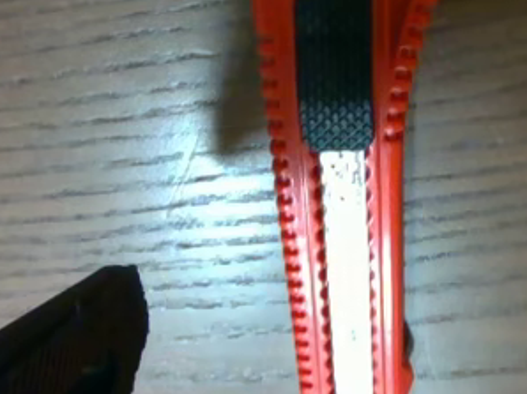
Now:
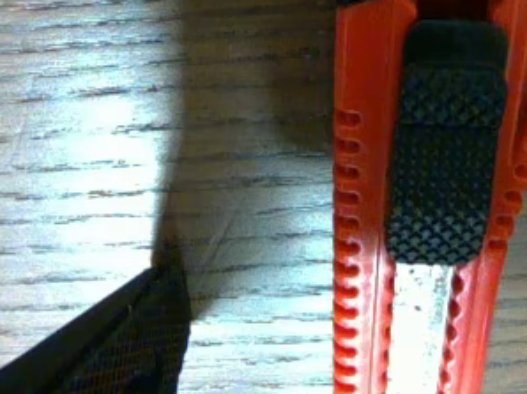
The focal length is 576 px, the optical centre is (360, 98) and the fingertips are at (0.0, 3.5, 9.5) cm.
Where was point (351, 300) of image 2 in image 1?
[287, 189]
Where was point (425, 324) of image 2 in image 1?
[350, 213]
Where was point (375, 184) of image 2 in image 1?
[289, 89]
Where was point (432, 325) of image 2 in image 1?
[356, 213]
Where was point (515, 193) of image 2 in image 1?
[399, 94]
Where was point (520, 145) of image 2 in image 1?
[395, 53]
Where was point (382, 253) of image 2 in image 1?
[304, 146]
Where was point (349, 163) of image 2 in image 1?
[270, 76]
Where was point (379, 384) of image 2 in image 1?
[318, 262]
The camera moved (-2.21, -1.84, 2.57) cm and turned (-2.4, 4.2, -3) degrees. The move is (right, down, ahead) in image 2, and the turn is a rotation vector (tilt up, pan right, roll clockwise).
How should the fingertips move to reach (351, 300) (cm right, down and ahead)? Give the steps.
Match in image 1: (287, 189)
Lens distortion: small
With the camera's turn undone = (287, 189) rotated by (2.4, -4.2, 3) degrees = (240, 160)
Disparity in y = 160 - 300 = -140 px
Pixels from centre = 160 - 98 = 62 px
Depth = (focal length × move down - pixels from centre × move ahead) / disparity = (576 × (-1.84) - 62 × 2.57) / (-140) = (-1059.84 - 159.34) / (-140) = -1219.18 / (-140) = 8.7 cm
Right of the camera = (x - centre x) × depth / focal length = (351 - 360) × 8.7 / 576 = -0.1 cm
Down from the camera = (y - centre y) × depth / focal length = (300 - 98) × 8.7 / 576 = 3.1 cm
From the fingertips = (right, down, depth) - fingertips = (-0.1, 3.1, 8.7) - (0.0, 3.5, 9.5) = (-0.1, -0.4, -0.8) cm
Between the fingers? yes
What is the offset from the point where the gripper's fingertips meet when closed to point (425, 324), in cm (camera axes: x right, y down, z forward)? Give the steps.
Match in image 1: (350, 213)
Lens distortion: small
With the camera's turn undone = (350, 213) rotated by (2.4, -4.2, 3) degrees = (303, 187)
Disparity in y = 187 - 324 = -137 px
Pixels from centre = 187 - 98 = 89 px
Depth = (focal length × move down - pixels from centre × move ahead) / disparity = (576 × (-1.84) - 89 × 2.57) / (-137) = (-1059.84 - 228.73) / (-137) = -1288.57 / (-137) = 9.4 cm
Right of the camera = (x - centre x) × depth / focal length = (425 - 360) × 9.4 / 576 = 1.1 cm
Down from the camera = (y - centre y) × depth / focal length = (324 - 98) × 9.4 / 576 = 3.7 cm
From the fingertips = (right, down, depth) - fingertips = (1.1, 3.7, 9.4) - (0.0, 3.5, 9.5) = (1.1, 0.2, -0.1) cm
Between the fingers? yes
